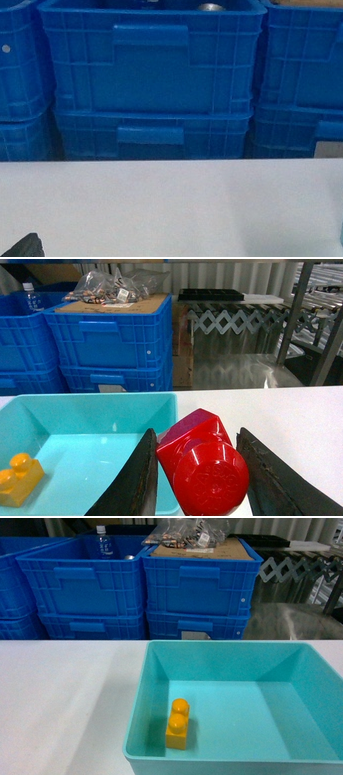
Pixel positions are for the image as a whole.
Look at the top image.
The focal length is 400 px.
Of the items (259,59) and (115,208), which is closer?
(115,208)

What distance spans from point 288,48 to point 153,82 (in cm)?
21.1

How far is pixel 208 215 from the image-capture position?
1.599 ft

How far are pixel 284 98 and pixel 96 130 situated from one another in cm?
30.6

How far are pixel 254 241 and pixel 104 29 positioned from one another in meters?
0.343

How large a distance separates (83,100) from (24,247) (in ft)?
1.777

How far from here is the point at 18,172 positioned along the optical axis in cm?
57.2

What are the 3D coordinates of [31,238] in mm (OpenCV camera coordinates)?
(-33, 26, 95)

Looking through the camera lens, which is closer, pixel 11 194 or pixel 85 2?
pixel 11 194

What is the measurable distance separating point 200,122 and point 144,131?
87 mm

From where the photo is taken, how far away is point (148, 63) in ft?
1.920

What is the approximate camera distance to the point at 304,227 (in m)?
0.467

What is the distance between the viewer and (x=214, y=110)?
2.037 ft

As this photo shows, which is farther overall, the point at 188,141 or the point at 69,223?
the point at 188,141

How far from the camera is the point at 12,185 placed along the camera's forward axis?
54.4 cm

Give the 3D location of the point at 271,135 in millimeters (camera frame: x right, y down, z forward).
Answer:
(168, 12, 679)

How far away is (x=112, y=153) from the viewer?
0.660 m

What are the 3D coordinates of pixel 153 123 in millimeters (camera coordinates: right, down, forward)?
(-28, -7, 628)

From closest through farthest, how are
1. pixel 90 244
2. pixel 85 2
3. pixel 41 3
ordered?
1. pixel 90 244
2. pixel 41 3
3. pixel 85 2

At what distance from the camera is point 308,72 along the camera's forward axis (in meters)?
0.628

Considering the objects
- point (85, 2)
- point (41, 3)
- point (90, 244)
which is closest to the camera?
point (90, 244)

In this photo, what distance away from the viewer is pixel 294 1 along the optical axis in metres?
0.653

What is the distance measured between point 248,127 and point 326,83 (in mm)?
141
